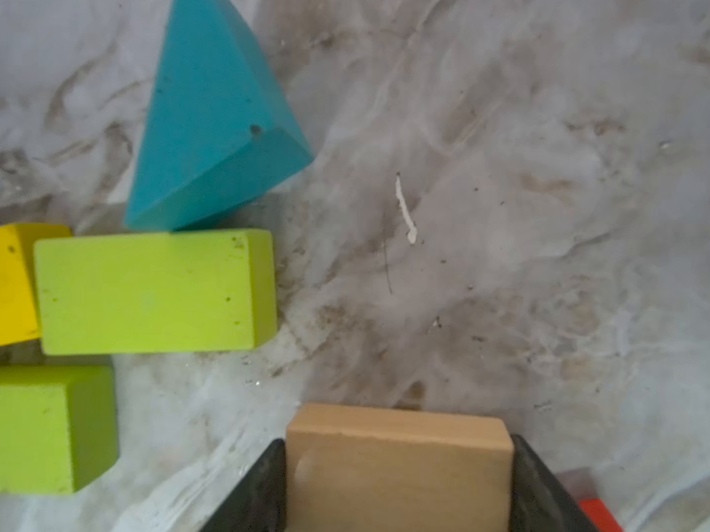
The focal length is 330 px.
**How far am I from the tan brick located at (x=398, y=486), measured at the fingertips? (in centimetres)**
1.0cm.

